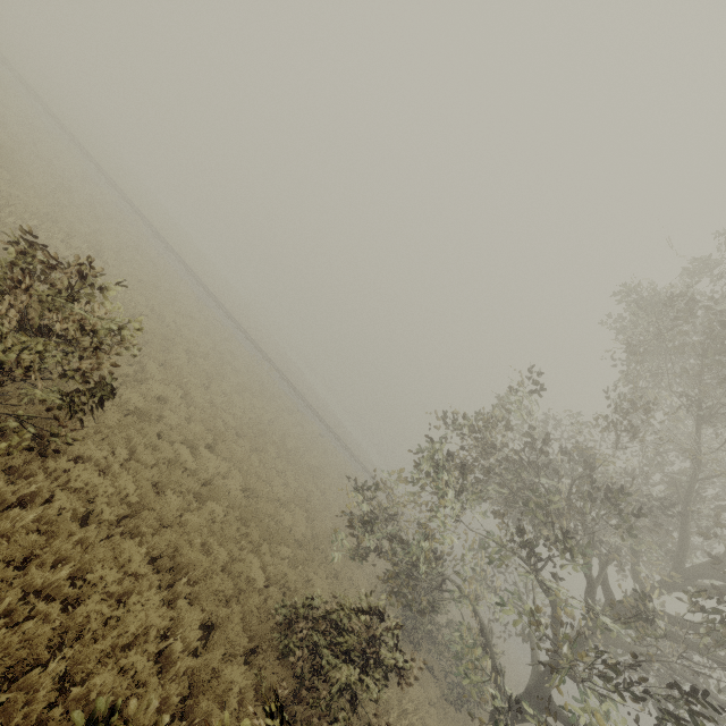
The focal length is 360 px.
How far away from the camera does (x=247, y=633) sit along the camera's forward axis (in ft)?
24.8

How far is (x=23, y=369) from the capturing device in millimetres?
4859

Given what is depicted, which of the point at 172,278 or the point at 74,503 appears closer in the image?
the point at 74,503

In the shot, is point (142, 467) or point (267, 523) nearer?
point (142, 467)

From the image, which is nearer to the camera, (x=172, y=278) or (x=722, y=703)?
(x=722, y=703)

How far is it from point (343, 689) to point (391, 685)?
5.05 metres

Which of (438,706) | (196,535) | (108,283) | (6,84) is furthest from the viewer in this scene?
(6,84)

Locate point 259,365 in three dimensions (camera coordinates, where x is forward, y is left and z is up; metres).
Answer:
(28.38, 8.11, -0.22)

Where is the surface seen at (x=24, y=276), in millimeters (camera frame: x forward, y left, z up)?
(4621, 4311, 1105)

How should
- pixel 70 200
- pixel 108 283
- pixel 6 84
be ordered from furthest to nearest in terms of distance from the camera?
1. pixel 6 84
2. pixel 70 200
3. pixel 108 283

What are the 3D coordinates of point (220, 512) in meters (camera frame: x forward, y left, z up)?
(9.21, 3.61, -3.79)

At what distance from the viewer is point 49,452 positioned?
5.93m

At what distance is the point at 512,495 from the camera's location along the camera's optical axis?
427 inches

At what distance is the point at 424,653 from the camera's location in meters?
14.9

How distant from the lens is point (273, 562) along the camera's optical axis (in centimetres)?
1013

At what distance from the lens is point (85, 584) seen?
5.43 m

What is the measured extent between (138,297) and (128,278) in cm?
174

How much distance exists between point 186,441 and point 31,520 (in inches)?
225

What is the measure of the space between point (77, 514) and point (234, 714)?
4.11 metres

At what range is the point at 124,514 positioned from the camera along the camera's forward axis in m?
6.87
